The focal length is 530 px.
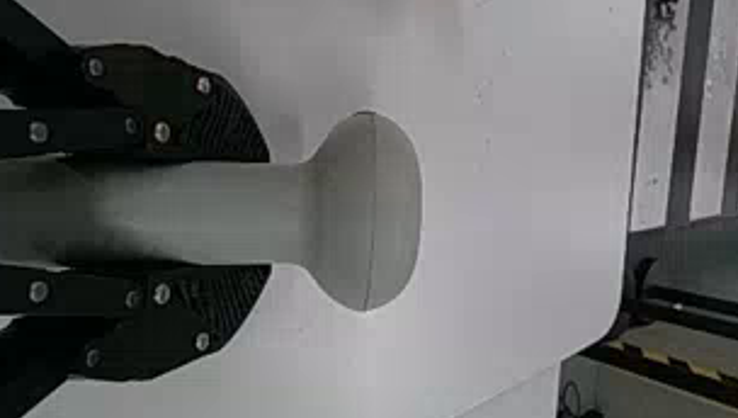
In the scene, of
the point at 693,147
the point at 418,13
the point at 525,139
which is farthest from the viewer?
the point at 693,147

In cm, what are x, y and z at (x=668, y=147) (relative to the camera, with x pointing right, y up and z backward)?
(142.0, 29.5, -234.2)

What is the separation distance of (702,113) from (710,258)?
953 mm

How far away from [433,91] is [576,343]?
27.3cm

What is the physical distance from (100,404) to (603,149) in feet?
1.274

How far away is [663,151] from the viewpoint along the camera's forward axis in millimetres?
2308

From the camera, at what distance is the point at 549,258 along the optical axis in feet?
1.293

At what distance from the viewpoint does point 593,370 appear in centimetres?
211.4

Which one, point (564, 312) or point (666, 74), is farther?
point (666, 74)

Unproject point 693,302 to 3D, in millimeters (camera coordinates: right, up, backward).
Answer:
(1462, -424, -2215)

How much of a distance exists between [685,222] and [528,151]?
2.752 m

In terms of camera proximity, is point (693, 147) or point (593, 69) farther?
point (693, 147)

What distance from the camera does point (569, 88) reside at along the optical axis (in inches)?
15.04

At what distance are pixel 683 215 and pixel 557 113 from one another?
8.707ft

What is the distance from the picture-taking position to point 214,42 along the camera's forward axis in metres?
0.220

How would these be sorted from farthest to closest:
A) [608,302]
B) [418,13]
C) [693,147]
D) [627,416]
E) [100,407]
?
[693,147] → [627,416] → [608,302] → [418,13] → [100,407]

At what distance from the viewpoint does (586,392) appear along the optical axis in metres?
2.095

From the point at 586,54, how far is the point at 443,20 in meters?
0.160

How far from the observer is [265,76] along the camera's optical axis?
0.770ft

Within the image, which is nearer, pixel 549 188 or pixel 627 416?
pixel 549 188

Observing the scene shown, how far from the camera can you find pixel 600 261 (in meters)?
0.449

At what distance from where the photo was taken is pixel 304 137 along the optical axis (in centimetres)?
25.0

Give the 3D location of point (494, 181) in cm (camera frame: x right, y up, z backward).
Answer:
(8.2, 1.8, -33.9)
